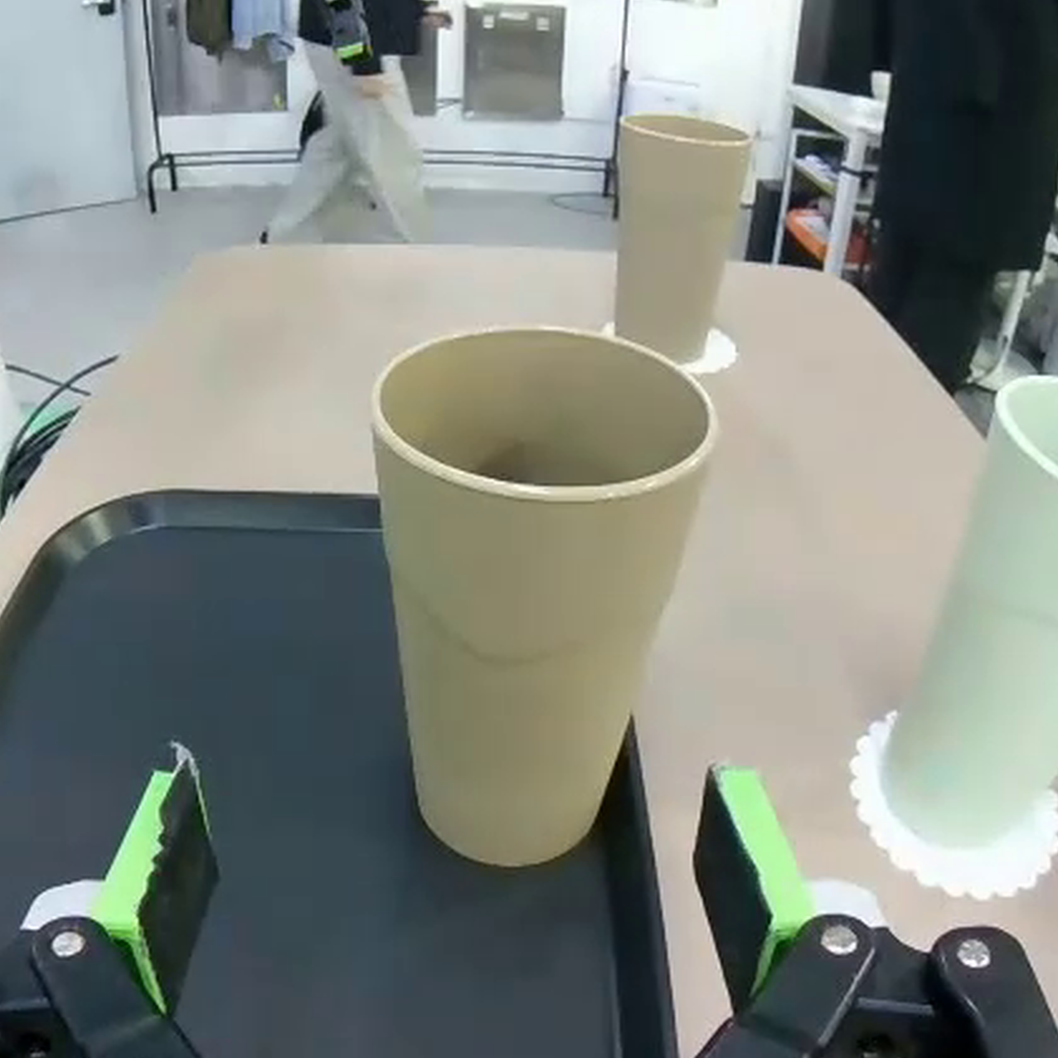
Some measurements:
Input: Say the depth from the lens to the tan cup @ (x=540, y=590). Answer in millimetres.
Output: 202 millimetres.
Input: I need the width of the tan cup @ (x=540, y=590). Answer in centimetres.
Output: 6.9 centimetres.
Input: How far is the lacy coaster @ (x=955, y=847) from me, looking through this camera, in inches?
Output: 11.3 inches.
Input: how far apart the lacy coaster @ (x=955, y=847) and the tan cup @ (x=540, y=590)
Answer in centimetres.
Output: 21.3 centimetres.
